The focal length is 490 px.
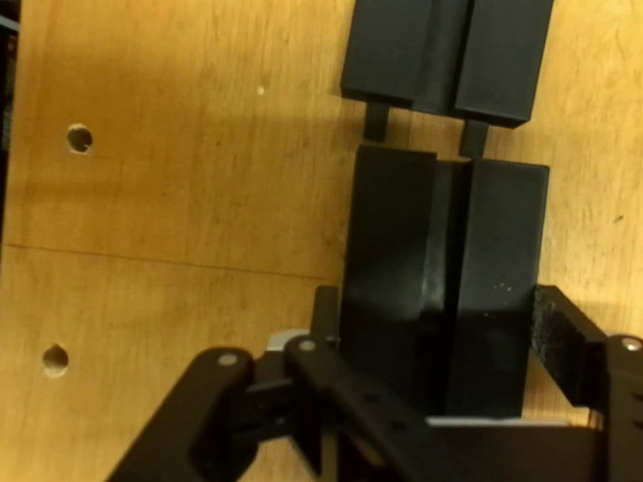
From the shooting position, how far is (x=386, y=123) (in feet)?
0.574

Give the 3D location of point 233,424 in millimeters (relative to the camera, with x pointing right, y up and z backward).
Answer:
(-19, -40, -108)

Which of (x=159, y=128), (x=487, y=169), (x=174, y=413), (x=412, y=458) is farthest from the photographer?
(x=159, y=128)

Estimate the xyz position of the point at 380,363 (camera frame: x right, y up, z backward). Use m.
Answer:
(0.020, -0.041, -0.163)

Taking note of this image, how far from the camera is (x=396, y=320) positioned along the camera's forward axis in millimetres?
162

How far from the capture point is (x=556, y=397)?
0.175 metres

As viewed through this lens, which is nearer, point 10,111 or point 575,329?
point 575,329

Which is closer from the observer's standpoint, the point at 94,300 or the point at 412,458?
the point at 412,458

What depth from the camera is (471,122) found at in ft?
0.561

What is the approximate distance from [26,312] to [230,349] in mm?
110

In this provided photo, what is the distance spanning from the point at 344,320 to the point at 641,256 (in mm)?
110

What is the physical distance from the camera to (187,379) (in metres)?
0.108

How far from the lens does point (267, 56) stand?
0.177 meters

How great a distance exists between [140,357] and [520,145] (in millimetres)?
158

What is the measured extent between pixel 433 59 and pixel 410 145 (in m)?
0.030

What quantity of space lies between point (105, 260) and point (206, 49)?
8.5 cm

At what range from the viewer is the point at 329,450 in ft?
0.332

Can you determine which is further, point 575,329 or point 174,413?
point 575,329

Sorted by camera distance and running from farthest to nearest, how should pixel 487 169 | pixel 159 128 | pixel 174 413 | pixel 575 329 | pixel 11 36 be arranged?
1. pixel 11 36
2. pixel 159 128
3. pixel 487 169
4. pixel 575 329
5. pixel 174 413

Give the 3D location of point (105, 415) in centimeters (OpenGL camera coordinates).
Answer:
(-7.9, -6.4, -18.5)

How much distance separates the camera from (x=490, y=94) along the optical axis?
0.521 ft

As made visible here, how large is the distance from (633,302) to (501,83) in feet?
0.305

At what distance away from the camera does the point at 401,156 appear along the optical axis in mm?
159
